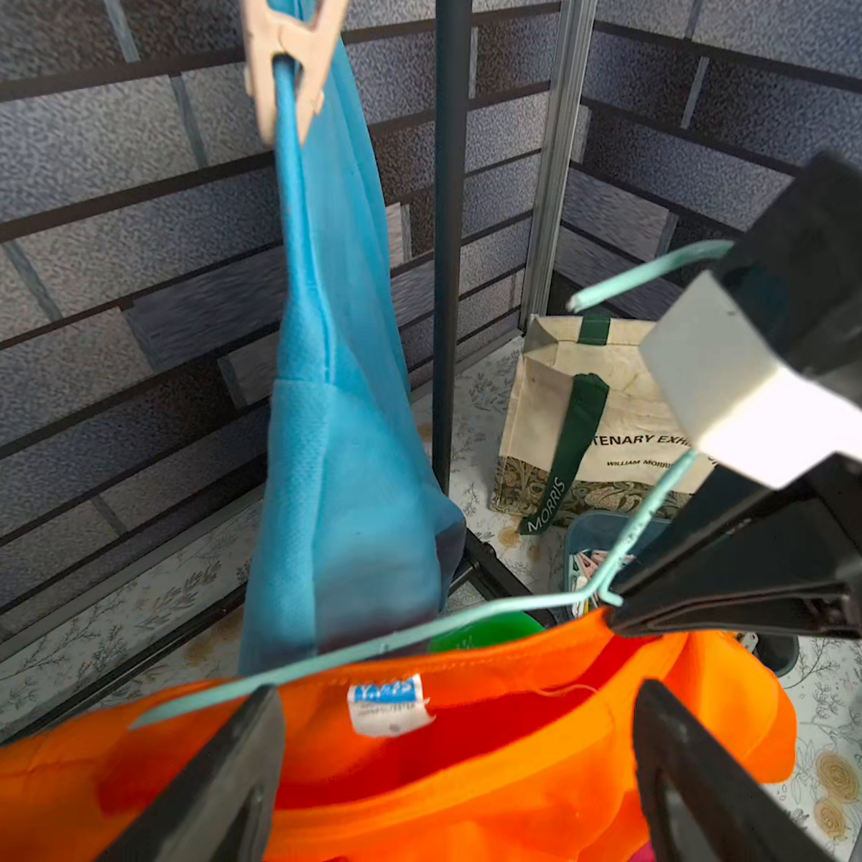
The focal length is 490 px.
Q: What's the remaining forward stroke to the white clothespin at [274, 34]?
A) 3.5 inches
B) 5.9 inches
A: A
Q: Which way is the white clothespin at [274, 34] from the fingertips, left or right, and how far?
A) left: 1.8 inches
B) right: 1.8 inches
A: A
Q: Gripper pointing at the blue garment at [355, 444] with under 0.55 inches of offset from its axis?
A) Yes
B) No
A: B
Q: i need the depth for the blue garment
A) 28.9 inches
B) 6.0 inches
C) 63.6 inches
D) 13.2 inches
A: B
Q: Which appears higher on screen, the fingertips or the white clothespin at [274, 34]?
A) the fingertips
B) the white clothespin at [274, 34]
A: B
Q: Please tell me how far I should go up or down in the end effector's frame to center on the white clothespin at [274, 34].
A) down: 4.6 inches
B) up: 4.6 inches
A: B
